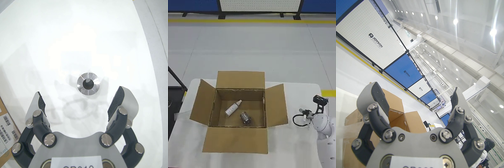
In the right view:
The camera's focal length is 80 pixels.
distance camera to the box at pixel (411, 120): 1.8 ft
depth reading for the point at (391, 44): 6.7 ft
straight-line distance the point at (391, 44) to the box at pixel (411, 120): 7.0 ft
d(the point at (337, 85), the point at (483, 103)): 29.0 ft
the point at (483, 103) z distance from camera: 21.3 ft
